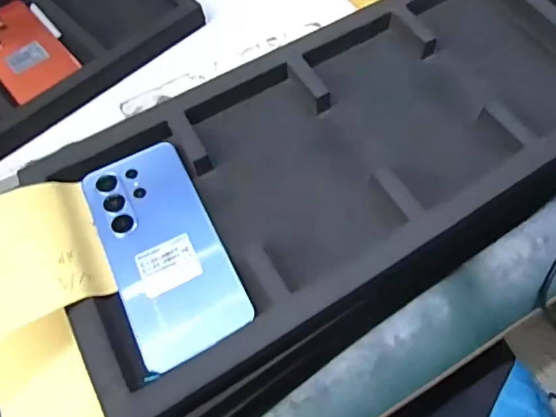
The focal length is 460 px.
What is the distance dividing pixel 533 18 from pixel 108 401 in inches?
19.09

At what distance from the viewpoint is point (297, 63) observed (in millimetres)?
406

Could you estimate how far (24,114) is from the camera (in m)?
0.519

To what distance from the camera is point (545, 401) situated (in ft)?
1.740

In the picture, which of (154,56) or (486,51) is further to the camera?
(154,56)

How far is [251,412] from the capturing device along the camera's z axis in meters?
0.393

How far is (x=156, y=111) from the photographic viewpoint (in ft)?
1.287

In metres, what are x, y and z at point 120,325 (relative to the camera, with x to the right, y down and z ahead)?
(-0.105, 0.079, 0.330)

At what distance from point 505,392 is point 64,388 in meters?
0.466

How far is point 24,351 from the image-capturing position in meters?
0.355

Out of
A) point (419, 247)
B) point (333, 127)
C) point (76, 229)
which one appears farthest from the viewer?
point (333, 127)

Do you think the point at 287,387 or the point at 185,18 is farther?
the point at 185,18

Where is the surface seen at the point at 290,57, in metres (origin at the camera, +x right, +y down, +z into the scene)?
(0.012, -0.134, 0.407)

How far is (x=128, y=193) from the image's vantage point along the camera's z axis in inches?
14.78

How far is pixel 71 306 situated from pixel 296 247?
15.5 cm

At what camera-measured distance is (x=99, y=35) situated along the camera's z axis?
0.555 metres

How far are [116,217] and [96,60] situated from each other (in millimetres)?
256

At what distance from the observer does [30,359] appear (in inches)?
14.13

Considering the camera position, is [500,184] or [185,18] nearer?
[500,184]

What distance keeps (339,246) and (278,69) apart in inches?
6.85

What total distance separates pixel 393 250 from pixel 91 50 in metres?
0.421

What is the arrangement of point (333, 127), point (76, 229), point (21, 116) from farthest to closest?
point (21, 116) > point (333, 127) > point (76, 229)

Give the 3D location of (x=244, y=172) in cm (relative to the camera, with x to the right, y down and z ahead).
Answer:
(-2.6, -3.0, 38.2)
